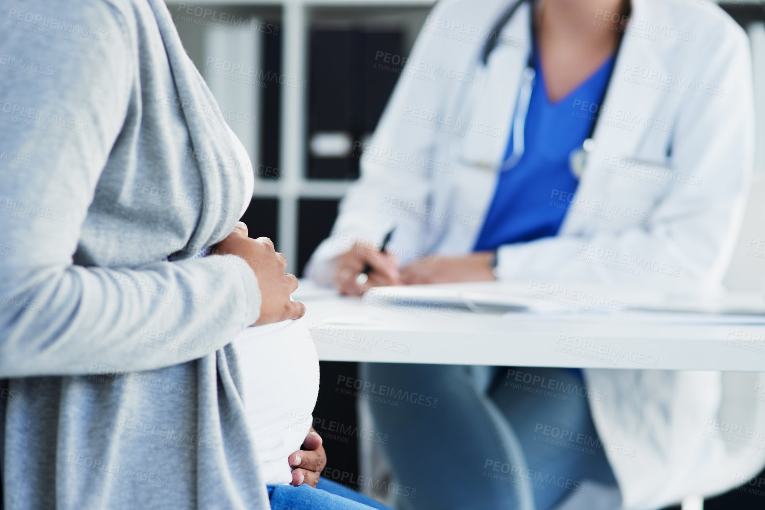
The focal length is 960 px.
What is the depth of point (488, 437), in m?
1.192
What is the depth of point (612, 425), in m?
1.207
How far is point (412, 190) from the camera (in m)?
1.717
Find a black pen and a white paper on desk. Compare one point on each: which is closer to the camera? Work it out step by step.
Black pen: pixel (367, 266), depth ≈ 132.0 cm
White paper on desk: pixel (465, 298), depth ≈ 106.3 cm
Depths: 106.3 < 132.0
Closer to the camera: white paper on desk
